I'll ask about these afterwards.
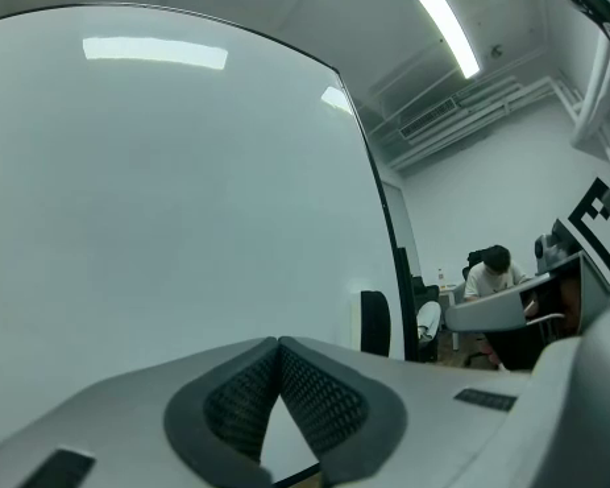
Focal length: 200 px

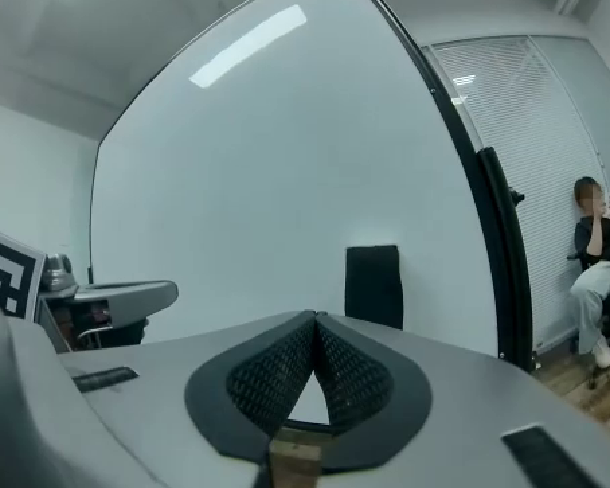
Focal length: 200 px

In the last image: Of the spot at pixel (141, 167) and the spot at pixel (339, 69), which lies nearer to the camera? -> In the depth comparison of the spot at pixel (141, 167) and the spot at pixel (339, 69), the closer one is the spot at pixel (339, 69).
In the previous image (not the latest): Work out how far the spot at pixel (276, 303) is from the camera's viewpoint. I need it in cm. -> The spot at pixel (276, 303) sits 22.4 cm from the camera.
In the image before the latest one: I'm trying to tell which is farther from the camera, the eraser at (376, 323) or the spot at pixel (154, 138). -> Comparing the eraser at (376, 323) with the spot at pixel (154, 138), the object at greater depth is the eraser at (376, 323).
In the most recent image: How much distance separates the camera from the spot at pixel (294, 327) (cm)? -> The spot at pixel (294, 327) has a depth from the camera of 9.8 cm.
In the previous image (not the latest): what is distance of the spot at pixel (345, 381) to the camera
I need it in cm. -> Relative to the camera, the spot at pixel (345, 381) sits at a depth of 6.4 cm.
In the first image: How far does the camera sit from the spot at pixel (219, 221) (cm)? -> The spot at pixel (219, 221) lies at roughly 20.5 cm from the camera.
